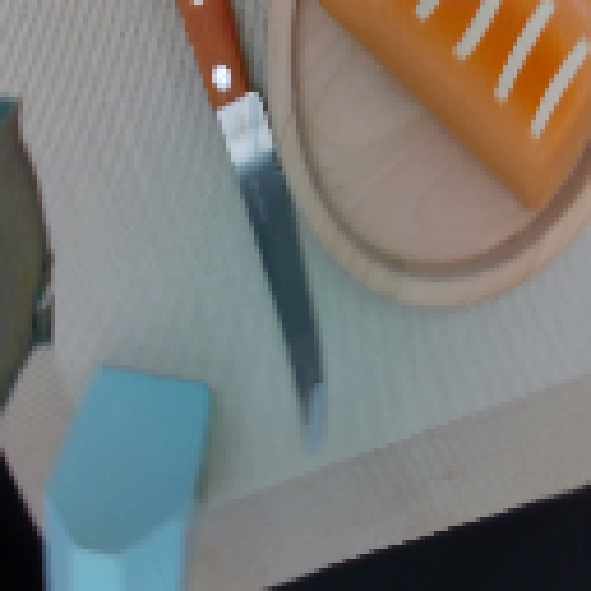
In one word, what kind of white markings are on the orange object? Stripes
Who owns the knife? Can't tell from the photo.
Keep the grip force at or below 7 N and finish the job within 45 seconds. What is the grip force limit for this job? The grip force limit is 7 N.
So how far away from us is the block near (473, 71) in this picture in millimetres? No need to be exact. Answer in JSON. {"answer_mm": 163}
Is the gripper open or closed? I can't tell, because no pair of gripper jaws is clearly visible.
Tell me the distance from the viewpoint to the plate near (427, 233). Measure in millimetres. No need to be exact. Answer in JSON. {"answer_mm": 200}
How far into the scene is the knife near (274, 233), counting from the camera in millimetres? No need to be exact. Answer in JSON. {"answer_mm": 200}
